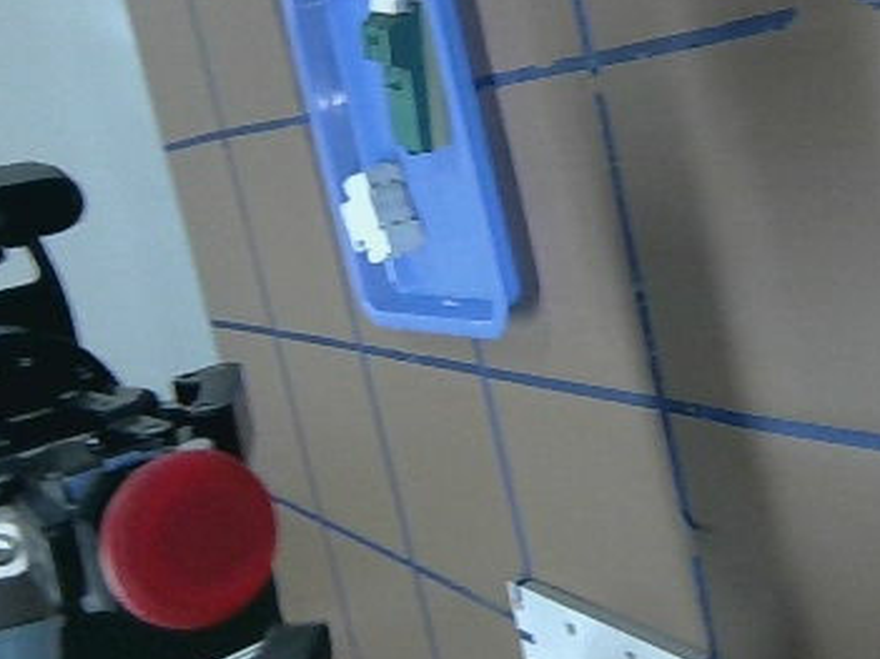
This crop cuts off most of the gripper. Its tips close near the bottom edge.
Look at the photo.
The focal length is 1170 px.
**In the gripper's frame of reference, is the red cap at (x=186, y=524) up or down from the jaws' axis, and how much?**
Down: 0.049 m.

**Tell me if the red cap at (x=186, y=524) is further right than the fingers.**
Nope.

